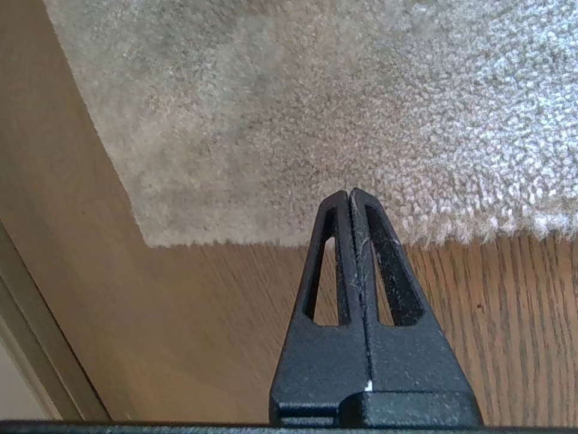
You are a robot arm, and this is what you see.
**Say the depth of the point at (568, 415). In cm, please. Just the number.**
17.5

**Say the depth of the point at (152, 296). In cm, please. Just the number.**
41.2

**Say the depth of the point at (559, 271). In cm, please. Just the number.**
15.4

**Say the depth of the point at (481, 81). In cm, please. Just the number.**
13.8

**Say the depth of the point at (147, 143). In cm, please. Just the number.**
28.9

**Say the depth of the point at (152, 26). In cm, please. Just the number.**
23.7

